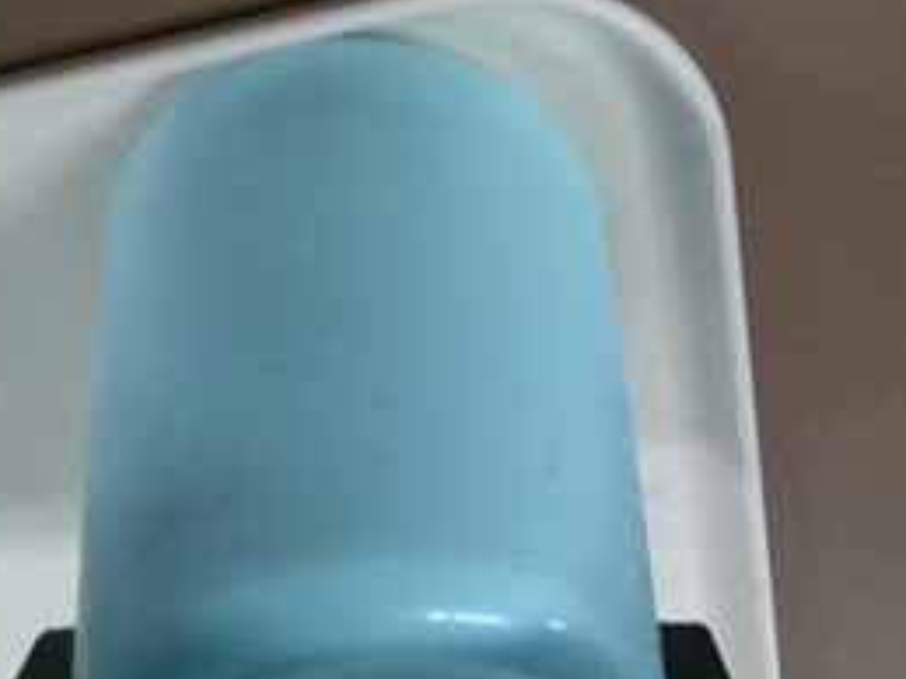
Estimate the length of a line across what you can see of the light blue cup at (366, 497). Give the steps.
Physical size ≈ 5.8 cm
Opposite edges: (89, 497), (638, 497)
Apparent size = 638 − 89 = 549 px
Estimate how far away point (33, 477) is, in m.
0.214
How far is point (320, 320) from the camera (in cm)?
14.2
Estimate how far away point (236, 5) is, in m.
0.185
